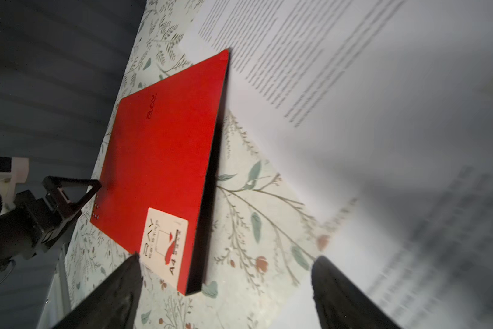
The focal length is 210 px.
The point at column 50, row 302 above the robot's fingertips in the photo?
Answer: No.
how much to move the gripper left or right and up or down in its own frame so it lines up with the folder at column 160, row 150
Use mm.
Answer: 87mm left, 34mm down.
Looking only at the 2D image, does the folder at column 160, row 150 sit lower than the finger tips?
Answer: No.
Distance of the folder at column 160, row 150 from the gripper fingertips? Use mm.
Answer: About 206mm.
